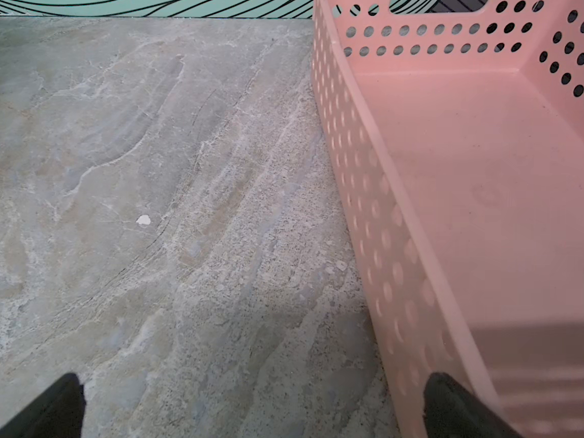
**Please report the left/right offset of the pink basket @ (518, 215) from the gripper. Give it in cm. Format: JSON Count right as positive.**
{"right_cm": 16.8}

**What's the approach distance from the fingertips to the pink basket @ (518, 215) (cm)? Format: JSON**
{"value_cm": 12.8}

